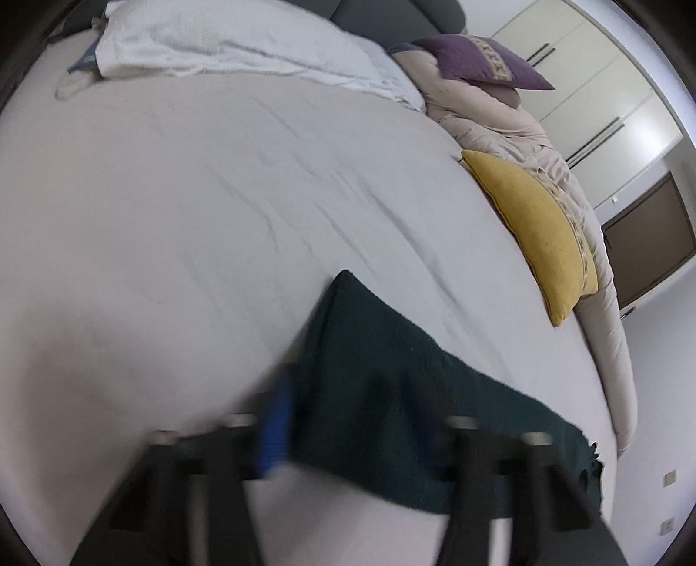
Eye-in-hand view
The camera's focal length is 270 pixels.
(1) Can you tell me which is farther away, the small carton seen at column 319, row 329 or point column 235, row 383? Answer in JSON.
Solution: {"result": null}
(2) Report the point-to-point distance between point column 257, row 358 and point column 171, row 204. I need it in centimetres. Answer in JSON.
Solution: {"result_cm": 10.6}
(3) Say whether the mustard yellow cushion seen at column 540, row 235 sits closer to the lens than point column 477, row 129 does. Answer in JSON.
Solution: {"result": true}
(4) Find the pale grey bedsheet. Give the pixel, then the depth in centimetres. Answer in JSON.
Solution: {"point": [195, 217], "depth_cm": 13.5}
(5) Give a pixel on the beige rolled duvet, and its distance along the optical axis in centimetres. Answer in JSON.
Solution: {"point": [491, 113], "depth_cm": 62.8}
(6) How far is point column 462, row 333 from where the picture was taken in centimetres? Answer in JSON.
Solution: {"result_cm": 21.3}
